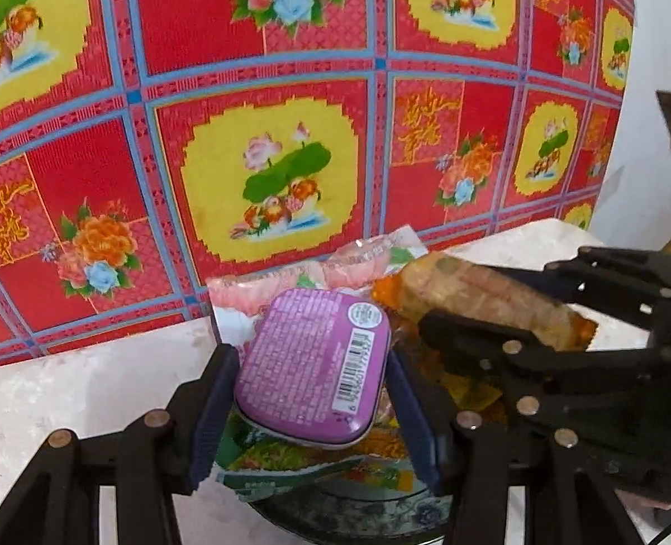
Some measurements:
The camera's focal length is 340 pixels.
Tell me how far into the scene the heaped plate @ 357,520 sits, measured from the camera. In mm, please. Close to 119mm.
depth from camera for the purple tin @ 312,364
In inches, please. 4.2in or so.
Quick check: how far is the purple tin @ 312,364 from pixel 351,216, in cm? My estimate is 15.8cm.
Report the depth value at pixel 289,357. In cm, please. The depth is 10.9cm.
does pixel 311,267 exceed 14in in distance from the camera No.
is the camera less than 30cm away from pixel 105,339 Yes.
